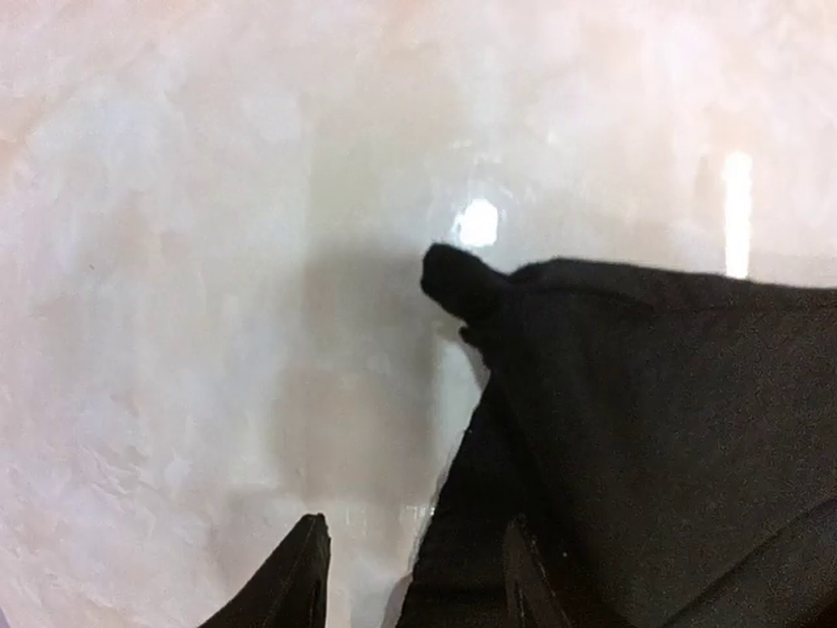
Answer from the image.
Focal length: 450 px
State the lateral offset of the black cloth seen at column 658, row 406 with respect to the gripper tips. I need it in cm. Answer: right 7.6
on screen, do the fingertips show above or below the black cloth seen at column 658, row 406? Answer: below
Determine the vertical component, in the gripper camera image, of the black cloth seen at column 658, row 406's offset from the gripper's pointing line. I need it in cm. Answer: up 0.7
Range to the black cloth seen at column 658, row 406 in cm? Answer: 12.4
